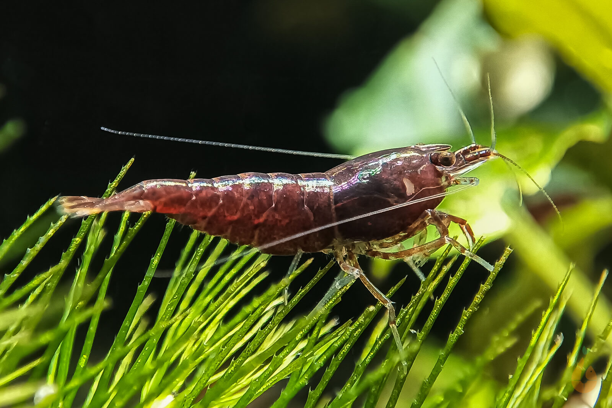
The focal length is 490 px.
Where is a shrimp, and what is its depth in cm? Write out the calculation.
Pixel: (323, 204)
Edge pixels: (62, 207), (550, 200)
Apparent span = √((550 − 62)² + (207 − 200)²) = 488 px
True span ≈ 2.6 cm
Depth = focal length × true span ÷ apparent span = 490 × 2.6 ÷ 488 = 2.6 cm
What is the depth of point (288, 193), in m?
0.03
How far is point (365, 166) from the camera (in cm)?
2.6
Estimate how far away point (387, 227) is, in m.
0.03
